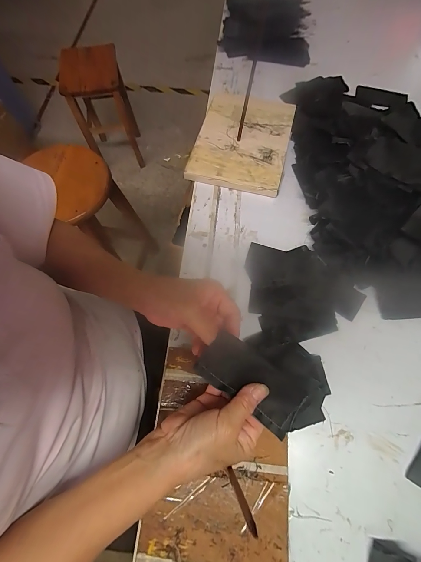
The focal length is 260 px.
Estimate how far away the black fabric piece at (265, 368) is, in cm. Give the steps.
Edge pixels: (217, 334), (324, 419)
True size: about 13.6 cm
Size in pixels = sqrt((324 - 217)^2 + (419 - 334)^2) = 137 px
Distance = focal length * true size / size in pixels = 260 * 13.6 / 137 = 25.8 cm
